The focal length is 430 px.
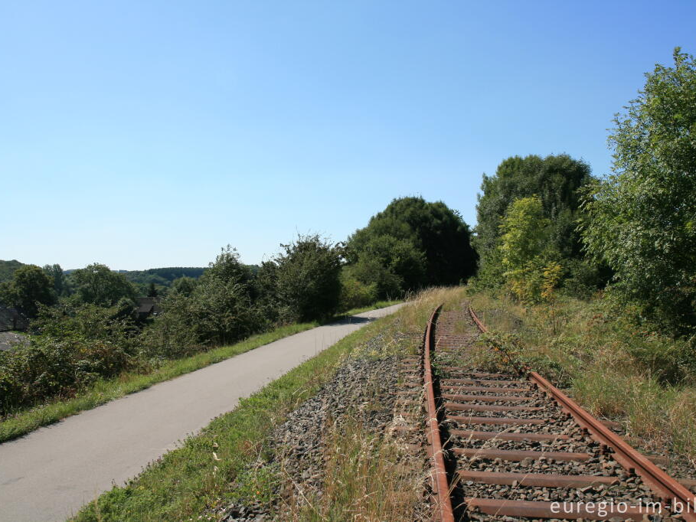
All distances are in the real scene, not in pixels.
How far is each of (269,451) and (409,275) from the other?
42.5m

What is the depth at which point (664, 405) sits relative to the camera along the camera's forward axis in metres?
5.18

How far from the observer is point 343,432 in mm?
5058

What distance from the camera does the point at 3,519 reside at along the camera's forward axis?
4250 mm

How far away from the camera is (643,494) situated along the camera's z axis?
3394mm

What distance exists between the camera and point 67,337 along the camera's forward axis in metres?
11.1

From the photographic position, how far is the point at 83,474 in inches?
204

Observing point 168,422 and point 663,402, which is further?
point 168,422

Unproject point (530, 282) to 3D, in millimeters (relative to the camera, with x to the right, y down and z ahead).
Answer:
(6640, 795, 15470)

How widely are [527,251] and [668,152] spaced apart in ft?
49.1

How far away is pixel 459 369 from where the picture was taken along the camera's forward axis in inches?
321

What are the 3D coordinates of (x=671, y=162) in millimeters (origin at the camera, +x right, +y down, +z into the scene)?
(6033, -1830, 7837)

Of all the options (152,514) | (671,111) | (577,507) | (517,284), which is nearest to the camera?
(577,507)

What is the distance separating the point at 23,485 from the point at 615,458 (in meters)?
6.28

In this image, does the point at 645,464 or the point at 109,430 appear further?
the point at 109,430

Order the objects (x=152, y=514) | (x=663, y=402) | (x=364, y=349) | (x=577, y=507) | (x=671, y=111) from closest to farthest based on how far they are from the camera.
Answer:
(x=577, y=507)
(x=152, y=514)
(x=663, y=402)
(x=671, y=111)
(x=364, y=349)

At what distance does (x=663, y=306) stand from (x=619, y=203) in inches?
90.9

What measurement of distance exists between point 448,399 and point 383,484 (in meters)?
2.97

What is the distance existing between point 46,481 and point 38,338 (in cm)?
645

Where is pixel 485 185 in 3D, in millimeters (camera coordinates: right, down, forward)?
(14939, -8149, 46132)

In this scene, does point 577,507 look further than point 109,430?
No

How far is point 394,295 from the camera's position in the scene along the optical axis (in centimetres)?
4123

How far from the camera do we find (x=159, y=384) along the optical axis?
9.93 m
